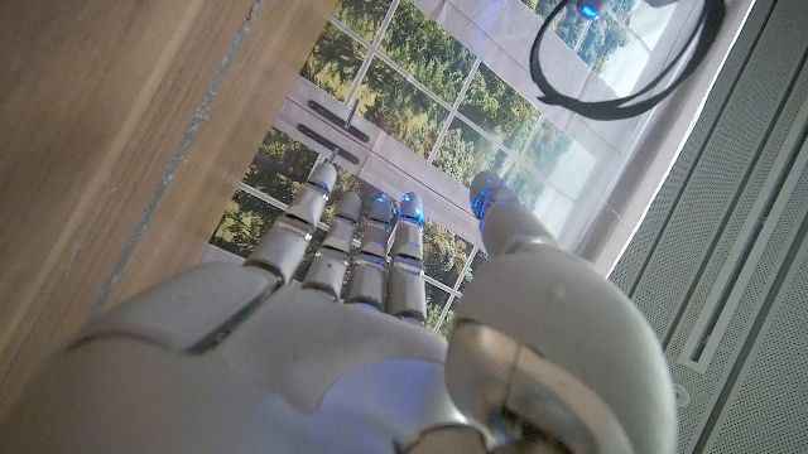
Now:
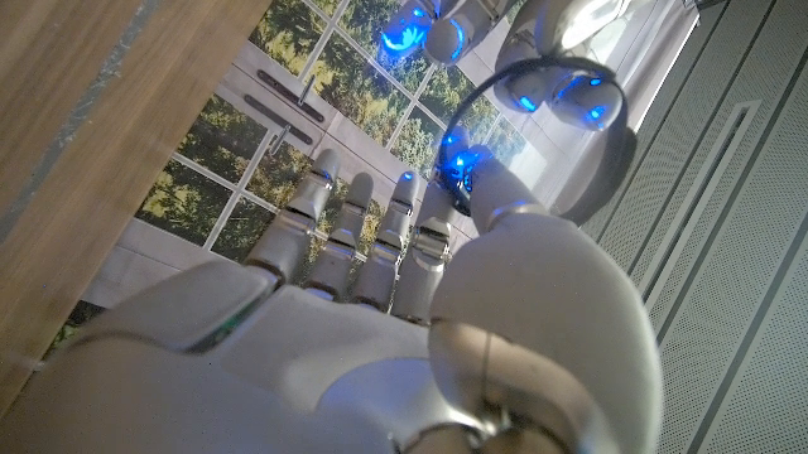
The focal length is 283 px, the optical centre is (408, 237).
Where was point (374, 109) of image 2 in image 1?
[415, 124]
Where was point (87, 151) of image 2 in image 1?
[181, 187]
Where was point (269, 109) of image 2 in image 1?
[319, 135]
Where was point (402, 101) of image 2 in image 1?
[441, 113]
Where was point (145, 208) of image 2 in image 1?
[217, 235]
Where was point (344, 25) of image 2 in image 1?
[383, 49]
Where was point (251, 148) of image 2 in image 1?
[305, 172]
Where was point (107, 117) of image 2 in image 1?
[197, 156]
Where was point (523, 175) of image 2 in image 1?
[570, 175]
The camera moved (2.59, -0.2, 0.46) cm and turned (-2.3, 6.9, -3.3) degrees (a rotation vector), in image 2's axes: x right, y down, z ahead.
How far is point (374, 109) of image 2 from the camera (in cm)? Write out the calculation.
Same point in image 1: (415, 124)
Lens distortion: small, but non-square pixels can throw off triangulation
Depth ≈ 57.1 cm
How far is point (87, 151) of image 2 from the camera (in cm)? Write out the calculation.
Same point in image 1: (181, 187)
Lens distortion: small
With the camera's turn undone = (181, 187) rotated by (2.3, -6.9, 3.3) degrees = (120, 153)
Disparity in x = 120 − 87 = 33 px
Pixels from centre = 120 − 408 = -288 px
Depth = (focal length × move right − pixels from centre × move ahead) / disparity = (283 × 2.59 − (-288) × 0.46) / 33 = (732.97 − (-132.48)) / 33 = 865.45 / 33 = 26.2 cm
